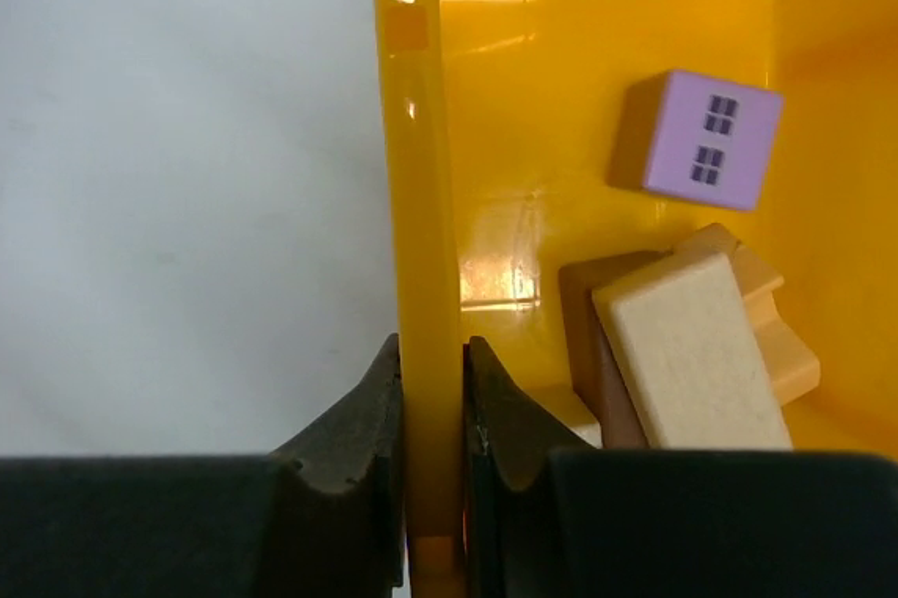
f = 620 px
[request] what move in the camera's directions, left/right, up/down and forward/back, gets the purple cube located at (x=715, y=129) to where the dark brown oblong block located at (x=597, y=380) is? Use cm. Use signs: + is right and down and forward.
[reply] (-3.3, +7.6, +0.7)
[request] Is the purple cube located at (x=715, y=129) over 6 cm across? (yes/no)
[reply] No
